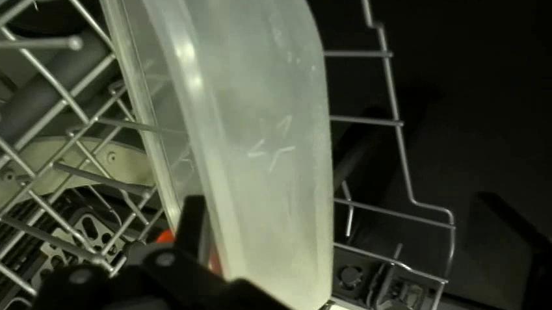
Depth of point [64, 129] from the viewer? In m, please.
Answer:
0.278 metres
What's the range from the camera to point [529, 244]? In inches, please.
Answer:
5.1 inches
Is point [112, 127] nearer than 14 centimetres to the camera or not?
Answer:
No
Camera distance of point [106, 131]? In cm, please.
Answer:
30.8 centimetres
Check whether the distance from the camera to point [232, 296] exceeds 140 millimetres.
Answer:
No
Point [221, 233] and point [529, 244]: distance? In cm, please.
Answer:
9.1 centimetres
